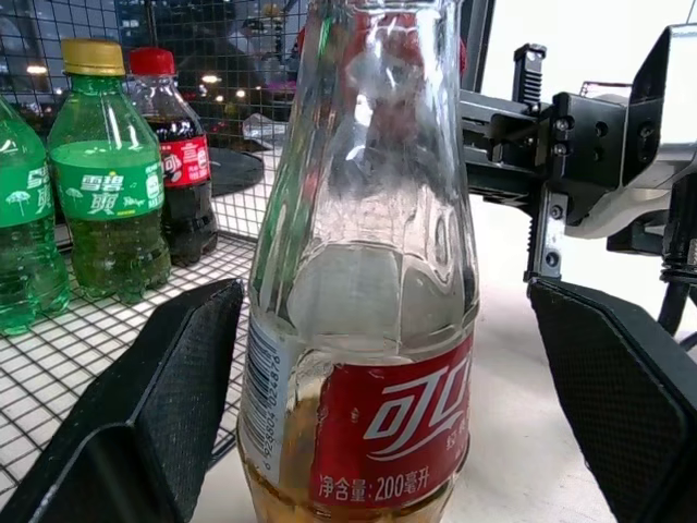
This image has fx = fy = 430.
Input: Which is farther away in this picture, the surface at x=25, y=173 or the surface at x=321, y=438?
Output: the surface at x=25, y=173
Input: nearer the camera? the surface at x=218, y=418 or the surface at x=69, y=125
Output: the surface at x=218, y=418
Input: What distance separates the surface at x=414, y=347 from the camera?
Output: about 8.2 cm
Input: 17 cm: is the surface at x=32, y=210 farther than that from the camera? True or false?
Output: true
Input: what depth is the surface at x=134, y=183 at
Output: about 25.6 cm
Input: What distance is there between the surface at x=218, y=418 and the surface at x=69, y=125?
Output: about 22.9 cm
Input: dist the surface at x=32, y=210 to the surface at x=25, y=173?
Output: about 2.0 cm
